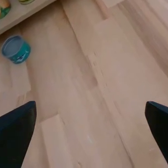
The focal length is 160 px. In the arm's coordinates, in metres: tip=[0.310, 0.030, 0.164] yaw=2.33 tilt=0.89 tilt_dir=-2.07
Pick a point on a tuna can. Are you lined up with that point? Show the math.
Tuna can: at (16, 49)
Going straight down, the gripper lands at: (124, 138)
Error right in the picture ≈ -0.223 m
Error up in the picture ≈ 0.210 m
Picture right, in the arm's axes = (cos(yaw), sin(yaw)) = (cos(2.33), sin(2.33)) = (-0.688, 0.725)
Picture up, in the arm's axes = (-sin(yaw), cos(yaw)) = (-0.725, -0.688)
Move = error right · picture right + error up · picture up = -0.223 · (-0.688, 0.725) + 0.210 · (-0.725, -0.688) = (0.001, -0.306) m
New position = tip + move = (0.310, 0.030) + (0.001, -0.306) = (0.311, -0.276) m
Length of the move = √(0.001² + (-0.306)²) = 0.306 m
Lined up (within 0.02 m)? 0.306 ≥ 0.02, so no
